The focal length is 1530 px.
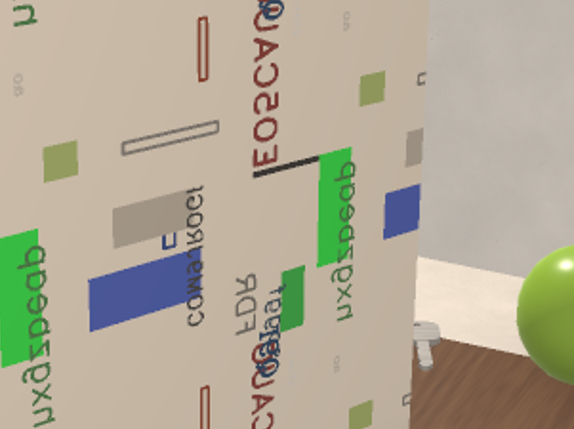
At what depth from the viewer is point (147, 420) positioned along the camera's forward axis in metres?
0.552

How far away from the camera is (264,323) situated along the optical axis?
57.8 cm

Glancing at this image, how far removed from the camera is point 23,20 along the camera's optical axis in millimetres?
472

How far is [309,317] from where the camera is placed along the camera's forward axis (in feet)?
1.947

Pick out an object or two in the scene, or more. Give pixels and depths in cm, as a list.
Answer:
- key (424, 342): 79.9 cm
- box (163, 176): 52.6 cm

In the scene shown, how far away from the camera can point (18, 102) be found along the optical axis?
47.9 cm

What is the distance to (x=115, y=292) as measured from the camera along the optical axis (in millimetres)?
526

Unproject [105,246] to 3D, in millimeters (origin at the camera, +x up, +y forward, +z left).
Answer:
(-11, 518, 61)

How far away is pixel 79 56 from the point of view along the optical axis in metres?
0.489

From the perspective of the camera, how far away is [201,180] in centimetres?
53.7

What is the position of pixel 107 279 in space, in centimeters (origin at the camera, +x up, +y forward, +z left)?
(-2.2, 52.2, 6.1)
